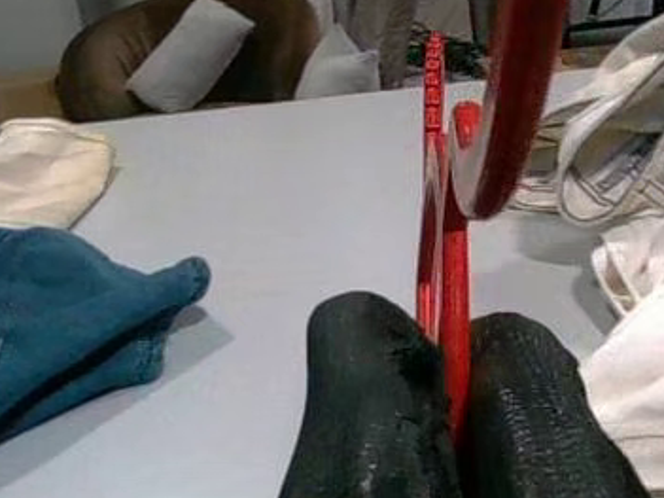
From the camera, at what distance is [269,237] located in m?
0.53

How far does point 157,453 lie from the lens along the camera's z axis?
0.33 meters

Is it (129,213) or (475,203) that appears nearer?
(475,203)

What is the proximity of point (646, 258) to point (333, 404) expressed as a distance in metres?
0.36

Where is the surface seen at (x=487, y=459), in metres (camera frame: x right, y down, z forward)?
(0.014, 0.019, 0.068)

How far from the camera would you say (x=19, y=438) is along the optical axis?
35.3 centimetres

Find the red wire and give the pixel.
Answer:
[432, 197]

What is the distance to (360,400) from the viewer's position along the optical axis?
0.07 m

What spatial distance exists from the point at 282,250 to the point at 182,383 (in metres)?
0.15

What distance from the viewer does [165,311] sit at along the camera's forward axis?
403 millimetres

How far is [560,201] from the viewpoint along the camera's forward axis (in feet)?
1.36

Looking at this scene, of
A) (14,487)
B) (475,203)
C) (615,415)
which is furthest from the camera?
(14,487)

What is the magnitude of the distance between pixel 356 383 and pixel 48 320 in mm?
331

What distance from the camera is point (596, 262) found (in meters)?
0.39

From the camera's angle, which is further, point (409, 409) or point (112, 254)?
point (112, 254)

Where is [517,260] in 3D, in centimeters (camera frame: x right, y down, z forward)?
(11.1, 0.7, 45.3)

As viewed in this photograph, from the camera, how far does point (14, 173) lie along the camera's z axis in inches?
25.85

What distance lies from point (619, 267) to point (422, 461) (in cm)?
34.7
